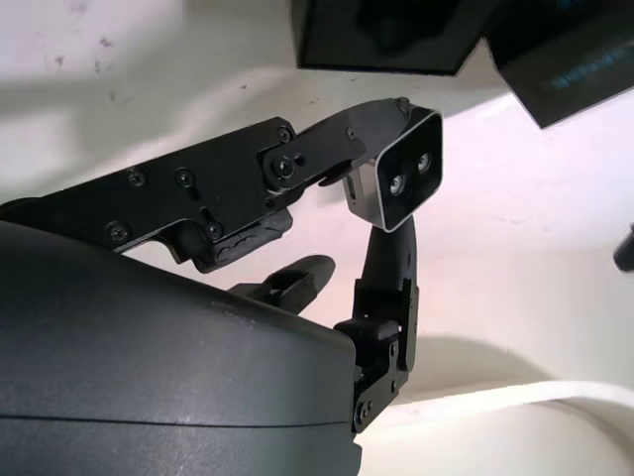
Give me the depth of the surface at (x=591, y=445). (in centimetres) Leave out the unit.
88.5
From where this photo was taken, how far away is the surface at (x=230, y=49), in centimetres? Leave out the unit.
21.9
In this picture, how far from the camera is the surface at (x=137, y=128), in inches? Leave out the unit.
10.8
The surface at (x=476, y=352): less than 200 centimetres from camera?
Yes.
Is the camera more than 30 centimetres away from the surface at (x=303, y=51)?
No.
